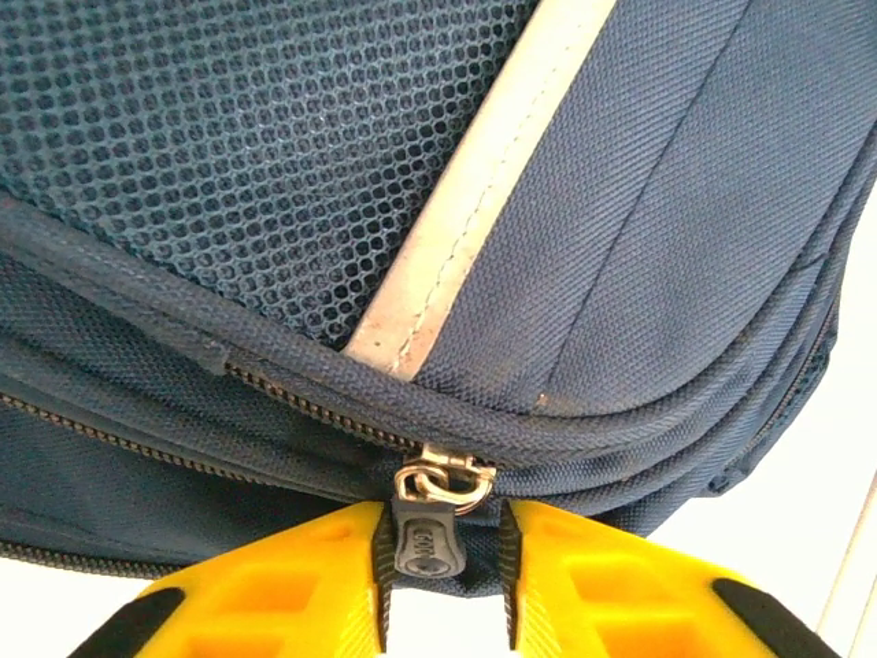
Prompt: If this photo were printed on clear film and viewed from the front, would the zipper track seen at (295, 398) be on the right or left of the slider seen at (441, 477)?
Response: left

Prompt: In a selfie-style mirrored version of this photo, is the zipper track seen at (295, 398) on the right side?
Response: yes

